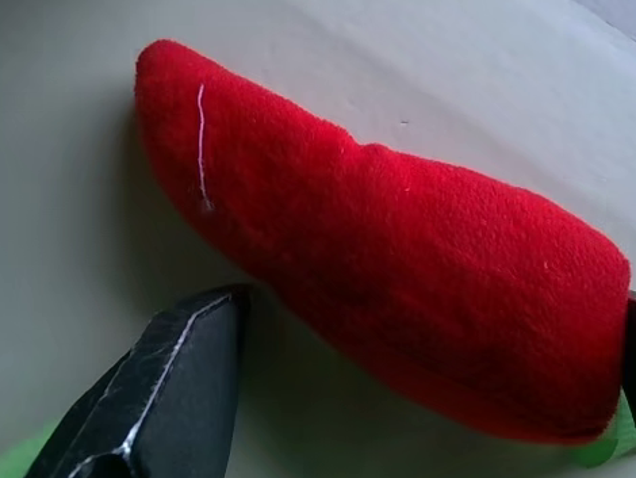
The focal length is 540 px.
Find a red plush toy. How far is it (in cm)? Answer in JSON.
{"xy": [468, 291], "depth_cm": 8.0}
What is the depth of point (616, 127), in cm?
11.7
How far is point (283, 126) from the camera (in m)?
0.09
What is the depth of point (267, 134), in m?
0.09
